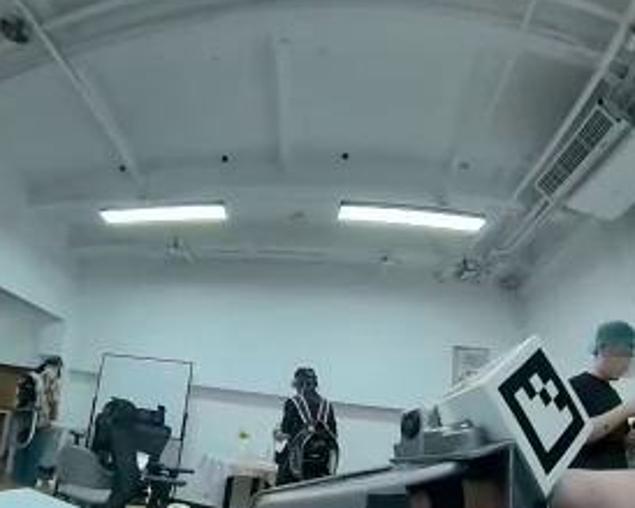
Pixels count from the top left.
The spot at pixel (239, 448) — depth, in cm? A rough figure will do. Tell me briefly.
343 cm, roughly.
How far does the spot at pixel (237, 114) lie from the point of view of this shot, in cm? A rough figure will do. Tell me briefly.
It's roughly 305 cm from the lens.
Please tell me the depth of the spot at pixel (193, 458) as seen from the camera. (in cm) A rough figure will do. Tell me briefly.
Roughly 335 cm.
